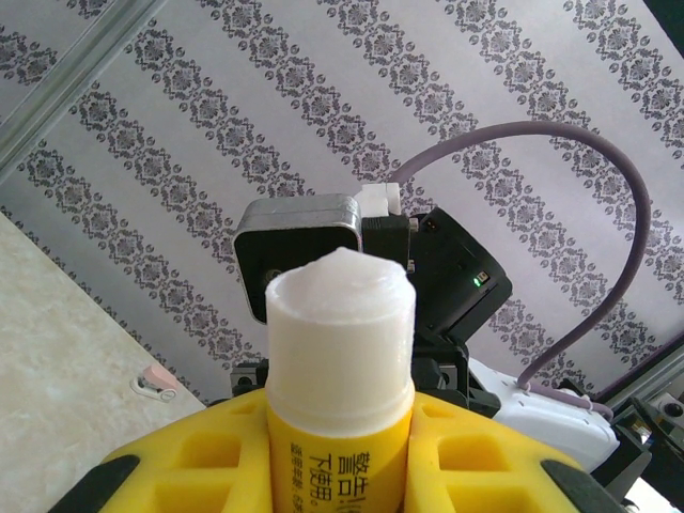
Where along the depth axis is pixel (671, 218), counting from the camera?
0.696 m
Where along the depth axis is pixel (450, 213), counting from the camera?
0.700 m
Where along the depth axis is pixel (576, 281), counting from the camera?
0.722 m
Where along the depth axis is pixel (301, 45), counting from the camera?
0.652 m
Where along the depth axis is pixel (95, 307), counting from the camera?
0.658 m
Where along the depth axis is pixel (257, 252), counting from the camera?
0.145 m
